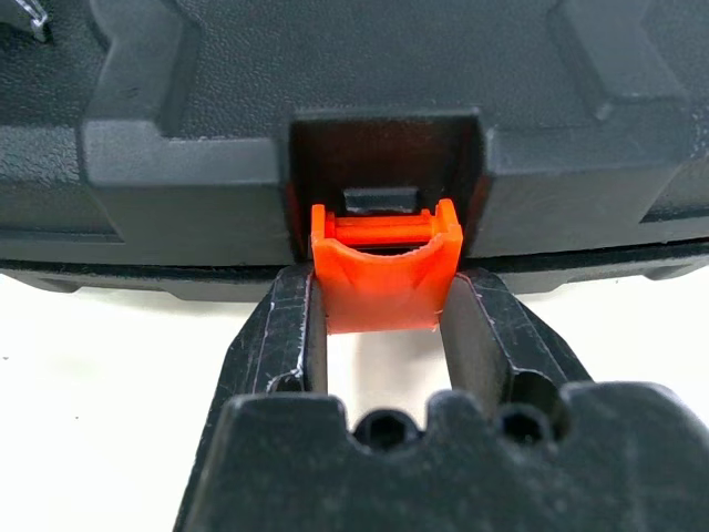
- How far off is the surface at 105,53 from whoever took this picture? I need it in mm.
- Maybe 83 millimetres.
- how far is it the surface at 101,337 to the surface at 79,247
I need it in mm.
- Around 47 millimetres, point to point.
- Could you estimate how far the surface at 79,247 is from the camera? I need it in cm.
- Looks like 9.0 centimetres.
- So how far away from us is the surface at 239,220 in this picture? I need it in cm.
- 8.0 centimetres or so.
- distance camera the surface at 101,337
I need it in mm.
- About 127 millimetres.
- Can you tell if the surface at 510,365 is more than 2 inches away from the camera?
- yes
